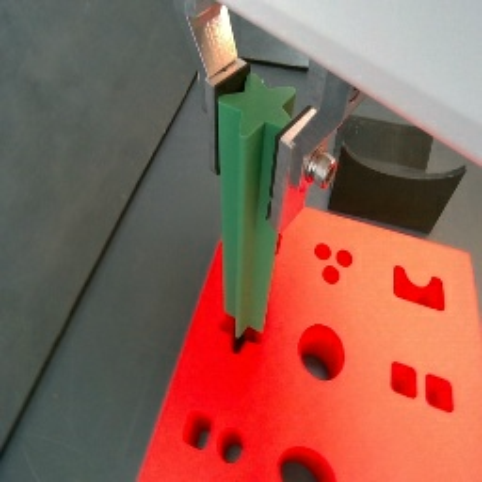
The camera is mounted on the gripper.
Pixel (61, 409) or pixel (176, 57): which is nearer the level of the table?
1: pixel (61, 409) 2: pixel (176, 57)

1: pixel (61, 409)

